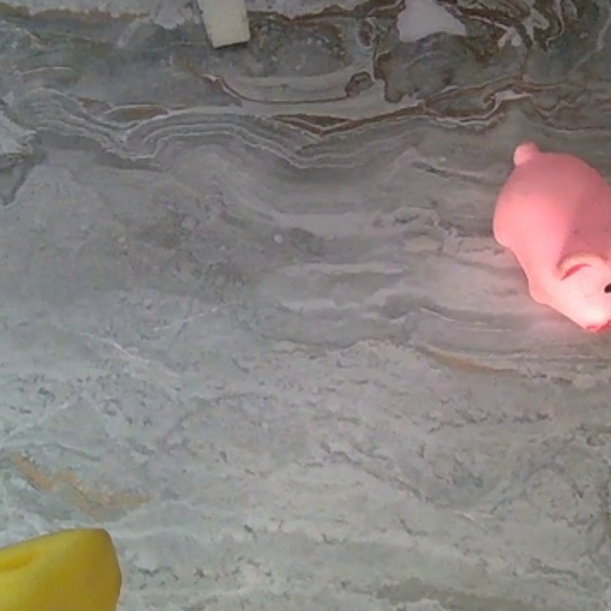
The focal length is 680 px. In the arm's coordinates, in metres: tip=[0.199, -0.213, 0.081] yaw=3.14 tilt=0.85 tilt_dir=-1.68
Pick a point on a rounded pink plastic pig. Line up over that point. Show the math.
Rounded pink plastic pig: at (572, 242)
Going straight down, the gripper lands at: (361, 571)
Gap right in the picture ≈ 0.048 m
Gap up in the picture ≈ 0.073 m
Picture right, in the arm's axes = (cos(yaw), sin(yaw)) = (cos(3.14), sin(3.14)) = (-1.000, 0.002)
Picture up, in the arm's axes = (-sin(yaw), cos(yaw)) = (-0.002, -1.000)
Move = gap right · picture right + gap up · picture up = 0.048 · (-1.000, 0.002) + 0.073 · (-0.002, -1.000) = (-0.048, -0.073) m
New position = tip + move = (0.199, -0.213) + (-0.048, -0.073) = (0.151, -0.286) m
Length of the move = √((-0.048)² + (-0.073)²) = 0.087 m
Lined up before moving (within 0.02 m)? 0.087 ≥ 0.02, so no
